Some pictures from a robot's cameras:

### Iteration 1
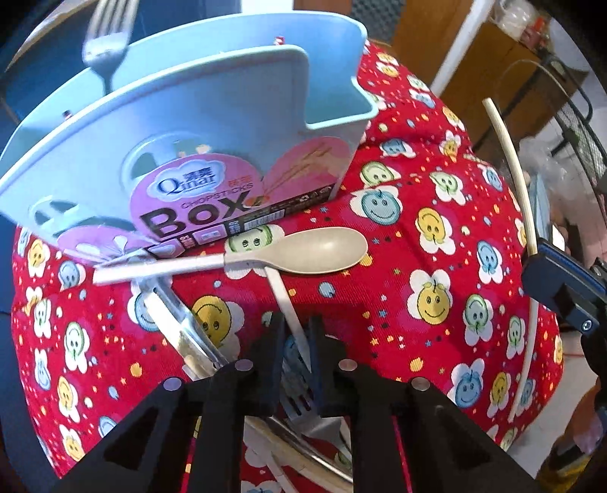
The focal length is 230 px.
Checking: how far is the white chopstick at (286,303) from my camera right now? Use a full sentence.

The range from the camera to the white chopstick at (286,303) is 12.5 centimetres.

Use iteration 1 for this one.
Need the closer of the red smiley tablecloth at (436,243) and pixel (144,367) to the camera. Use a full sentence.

Depth-wise, of the red smiley tablecloth at (436,243) and pixel (144,367), the nearer is pixel (144,367).


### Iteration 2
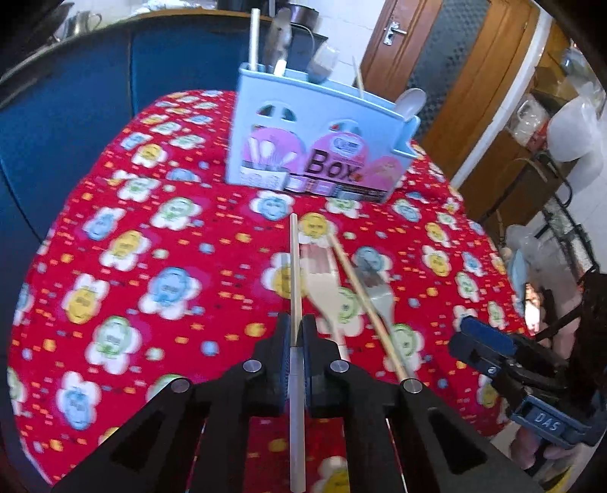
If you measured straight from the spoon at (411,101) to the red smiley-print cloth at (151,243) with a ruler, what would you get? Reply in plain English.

Straight-line distance, the spoon at (411,101) to the red smiley-print cloth at (151,243): 29.4 centimetres.

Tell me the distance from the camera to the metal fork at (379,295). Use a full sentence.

The metal fork at (379,295) has a depth from the camera of 17.1 centimetres.

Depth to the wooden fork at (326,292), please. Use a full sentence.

Relative to the camera, the wooden fork at (326,292) sits at a depth of 16.9 centimetres.

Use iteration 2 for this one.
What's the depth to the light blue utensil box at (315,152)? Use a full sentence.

In camera coordinates, the light blue utensil box at (315,152) has a depth of 19.1 centimetres.


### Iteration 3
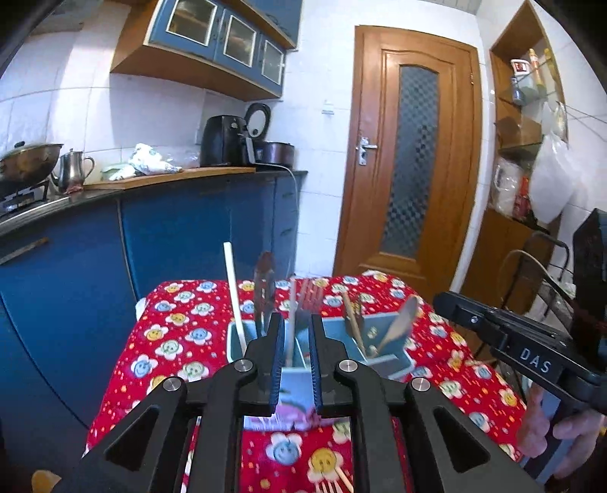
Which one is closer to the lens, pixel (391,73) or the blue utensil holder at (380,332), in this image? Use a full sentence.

Looking at pixel (391,73) and the blue utensil holder at (380,332), the camera sits closer to the blue utensil holder at (380,332).

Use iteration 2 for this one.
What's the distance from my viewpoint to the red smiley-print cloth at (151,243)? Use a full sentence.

Relative to the camera, the red smiley-print cloth at (151,243) sits at a depth of 15.6 centimetres.


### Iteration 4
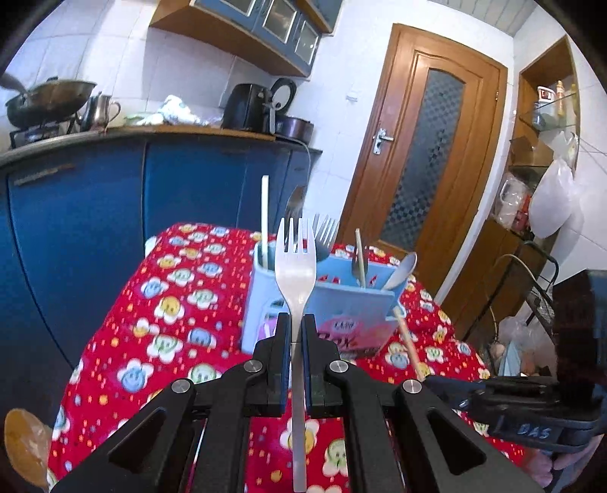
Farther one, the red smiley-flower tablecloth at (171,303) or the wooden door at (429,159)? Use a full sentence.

Seen from the camera, of the red smiley-flower tablecloth at (171,303) and the wooden door at (429,159) the further one is the wooden door.

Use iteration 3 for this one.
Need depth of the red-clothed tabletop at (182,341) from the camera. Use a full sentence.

From the lens, the red-clothed tabletop at (182,341) is about 30.5 centimetres away.

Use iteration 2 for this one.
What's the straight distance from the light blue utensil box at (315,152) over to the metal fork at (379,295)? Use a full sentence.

A string stretched from the light blue utensil box at (315,152) to the metal fork at (379,295) would measure 13.2 centimetres.

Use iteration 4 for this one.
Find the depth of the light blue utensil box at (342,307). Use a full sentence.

The distance from the camera to the light blue utensil box at (342,307) is 22.4 centimetres.

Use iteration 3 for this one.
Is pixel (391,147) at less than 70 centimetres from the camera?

Nope.

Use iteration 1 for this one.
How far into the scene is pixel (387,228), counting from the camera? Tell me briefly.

Pixel (387,228) sits 14.6 centimetres from the camera.

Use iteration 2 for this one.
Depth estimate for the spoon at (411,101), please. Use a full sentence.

The range from the camera to the spoon at (411,101) is 19.5 centimetres.

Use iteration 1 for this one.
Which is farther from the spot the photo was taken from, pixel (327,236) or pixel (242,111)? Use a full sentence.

Comparing pixel (327,236) with pixel (242,111), the object at greater depth is pixel (327,236).

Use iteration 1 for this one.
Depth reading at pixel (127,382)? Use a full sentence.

Relative to the camera, pixel (127,382) sits at a depth of 10.5 centimetres.

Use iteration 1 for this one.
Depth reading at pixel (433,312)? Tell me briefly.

Pixel (433,312) lies at roughly 13.1 centimetres from the camera.

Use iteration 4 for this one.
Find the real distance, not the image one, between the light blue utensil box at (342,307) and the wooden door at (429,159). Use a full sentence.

Between the light blue utensil box at (342,307) and the wooden door at (429,159), the distance is 143.1 centimetres.

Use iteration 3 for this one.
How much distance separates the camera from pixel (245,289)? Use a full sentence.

Relative to the camera, pixel (245,289) sits at a depth of 46.6 centimetres.

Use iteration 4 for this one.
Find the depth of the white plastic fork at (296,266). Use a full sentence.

Measured from the camera, the white plastic fork at (296,266) is 14.2 centimetres away.

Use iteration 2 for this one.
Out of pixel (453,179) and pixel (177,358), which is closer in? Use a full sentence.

Between pixel (453,179) and pixel (177,358), the one more in the foreground is pixel (177,358).

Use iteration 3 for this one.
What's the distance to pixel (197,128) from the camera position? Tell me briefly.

The range from the camera to pixel (197,128) is 114.1 centimetres.

